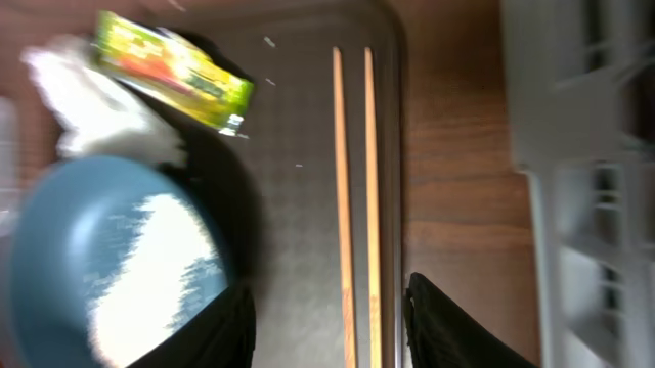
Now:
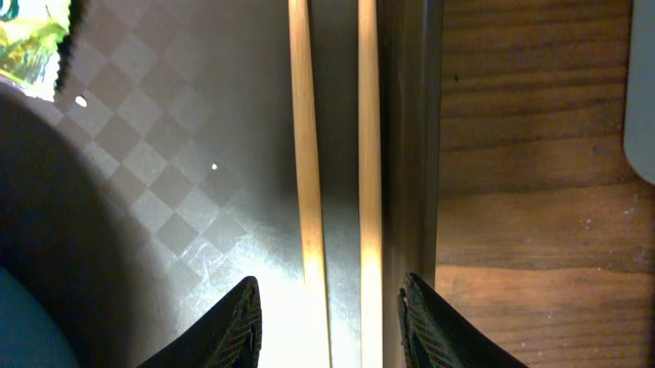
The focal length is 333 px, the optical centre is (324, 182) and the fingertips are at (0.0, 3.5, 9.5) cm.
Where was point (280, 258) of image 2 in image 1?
[327, 211]
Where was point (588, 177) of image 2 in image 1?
[494, 173]
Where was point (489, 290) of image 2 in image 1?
[443, 236]
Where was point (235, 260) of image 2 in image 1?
[306, 212]
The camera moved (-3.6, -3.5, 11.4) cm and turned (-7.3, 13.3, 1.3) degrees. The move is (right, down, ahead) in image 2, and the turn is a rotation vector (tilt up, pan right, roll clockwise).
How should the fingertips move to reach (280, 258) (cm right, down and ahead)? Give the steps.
Match in image 1: (327, 211)
Lens distortion: small
Without the rotation = (327, 211) rotated by (7.3, -13.3, -1.3) degrees = (249, 169)
Shift in y = 169 - 258 = -89 px
Pixels from centre = 169 - 182 = -13 px
Depth = (focal length * move down - pixels from centre * move ahead) / shift = (333 * (-3.5) - (-13) * 11.4) / (-89) = (-1165.5 - (-148.2)) / (-89) = -1017.3 / (-89) = 11.4 cm
Right of the camera = (x - centre x) * depth / focal length = (280 - 324) * 11.4 / 333 = -1.5 cm
Down from the camera = (y - centre y) * depth / focal length = (258 - 182) * 11.4 / 333 = 2.6 cm
From the fingertips = (right, down, depth) - fingertips = (-1.5, 2.6, 11.4) - (0.0, 3.5, 9.5) = (-1.5, -0.9, 1.9) cm
Would closing now pinch that exact spot? no
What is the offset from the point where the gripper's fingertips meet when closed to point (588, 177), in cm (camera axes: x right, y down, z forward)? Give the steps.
Match in image 1: (494, 173)
Lens distortion: small
Without the rotation = (494, 173) rotated by (7.3, -13.3, -1.3) degrees = (406, 130)
Shift in x = 406 - 588 = -182 px
Pixels from centre = 406 - 324 = 82 px
Depth = (focal length * move right - pixels from centre * move ahead) / shift = (333 * (-3.6) - 82 * 11.4) / (-182) = (-1198.8 - 934.8) / (-182) = -2133.6 / (-182) = 11.7 cm
Right of the camera = (x - centre x) * depth / focal length = (588 - 324) * 11.7 / 333 = 9.3 cm
Down from the camera = (y - centre y) * depth / focal length = (177 - 182) * 11.7 / 333 = -0.2 cm
From the fingertips = (right, down, depth) - fingertips = (9.3, -0.2, 11.7) - (0.0, 3.5, 9.5) = (9.3, -3.7, 2.2) cm
Would closing now pinch that exact spot? no
